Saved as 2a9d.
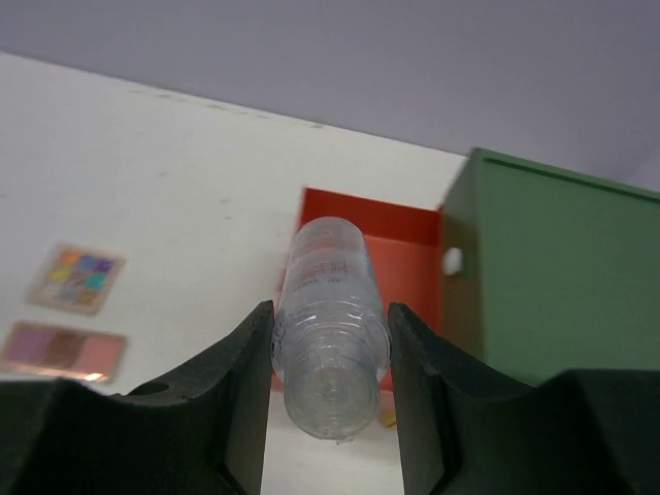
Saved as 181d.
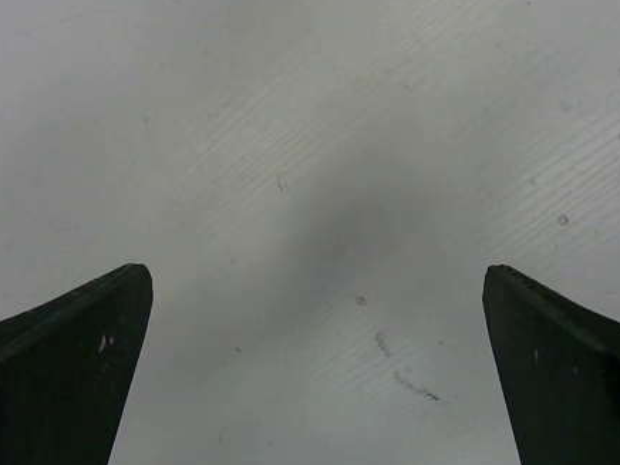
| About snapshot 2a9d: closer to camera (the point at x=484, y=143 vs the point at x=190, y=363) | the point at x=190, y=363 |
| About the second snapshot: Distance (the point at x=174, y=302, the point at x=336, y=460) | 10.5 cm |
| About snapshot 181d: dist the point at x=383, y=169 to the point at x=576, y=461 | 15.6 cm |
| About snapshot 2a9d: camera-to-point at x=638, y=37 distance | 47.0 cm |
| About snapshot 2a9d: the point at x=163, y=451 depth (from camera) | 5.4 cm |
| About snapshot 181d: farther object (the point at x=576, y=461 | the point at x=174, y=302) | the point at x=174, y=302 |
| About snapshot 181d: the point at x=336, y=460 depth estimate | 26.1 cm |
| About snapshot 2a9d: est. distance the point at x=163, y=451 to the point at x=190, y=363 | 4.0 cm |
